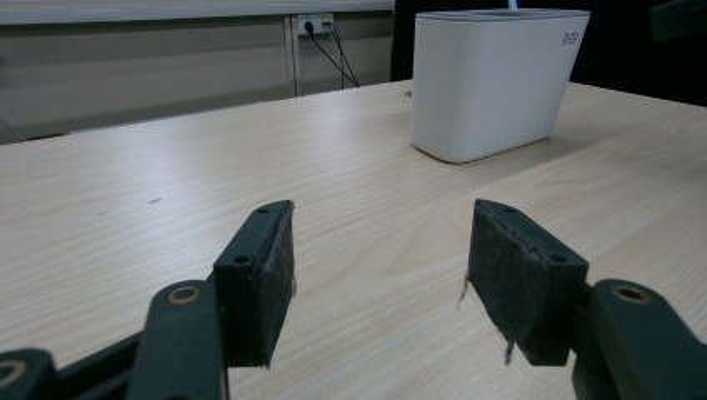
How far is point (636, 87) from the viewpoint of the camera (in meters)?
0.852

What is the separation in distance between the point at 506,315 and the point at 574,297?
0.017 meters

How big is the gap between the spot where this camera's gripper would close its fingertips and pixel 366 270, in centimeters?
8.6

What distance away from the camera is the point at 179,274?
19.0 cm

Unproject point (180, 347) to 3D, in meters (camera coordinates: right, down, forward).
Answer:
(-0.026, 0.022, 0.054)

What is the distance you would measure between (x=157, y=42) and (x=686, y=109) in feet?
4.628

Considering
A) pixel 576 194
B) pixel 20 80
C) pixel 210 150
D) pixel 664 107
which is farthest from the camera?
pixel 20 80

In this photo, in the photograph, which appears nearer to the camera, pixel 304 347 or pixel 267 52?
pixel 304 347

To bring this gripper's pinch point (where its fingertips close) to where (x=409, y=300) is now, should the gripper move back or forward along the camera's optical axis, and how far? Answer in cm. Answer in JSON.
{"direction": "forward", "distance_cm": 6.2}

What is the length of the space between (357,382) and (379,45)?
5.742 ft

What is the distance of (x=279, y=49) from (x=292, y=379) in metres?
1.535

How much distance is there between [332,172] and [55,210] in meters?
0.194

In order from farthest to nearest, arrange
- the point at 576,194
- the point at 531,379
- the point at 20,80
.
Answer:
1. the point at 20,80
2. the point at 576,194
3. the point at 531,379

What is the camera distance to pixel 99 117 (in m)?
1.238

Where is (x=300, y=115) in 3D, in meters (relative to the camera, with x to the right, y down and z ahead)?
(-0.061, -0.098, 0.420)

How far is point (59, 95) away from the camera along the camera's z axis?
3.777 ft

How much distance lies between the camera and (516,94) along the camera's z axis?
29.4cm

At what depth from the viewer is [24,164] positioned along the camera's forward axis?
0.305 m

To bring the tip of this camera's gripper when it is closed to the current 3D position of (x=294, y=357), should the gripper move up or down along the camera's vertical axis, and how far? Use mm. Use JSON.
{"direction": "down", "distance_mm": 57}

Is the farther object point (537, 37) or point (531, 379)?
point (537, 37)

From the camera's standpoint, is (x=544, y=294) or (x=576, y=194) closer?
(x=544, y=294)

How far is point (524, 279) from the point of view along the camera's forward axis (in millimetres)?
75

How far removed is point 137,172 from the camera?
0.294 m

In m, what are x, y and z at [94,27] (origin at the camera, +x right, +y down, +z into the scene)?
(-0.814, -0.543, 1.125)

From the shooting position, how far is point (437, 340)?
155 mm

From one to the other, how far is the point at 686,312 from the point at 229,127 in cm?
38.4

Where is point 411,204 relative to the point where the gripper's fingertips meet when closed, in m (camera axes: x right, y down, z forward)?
(0.030, -0.005, 0.140)
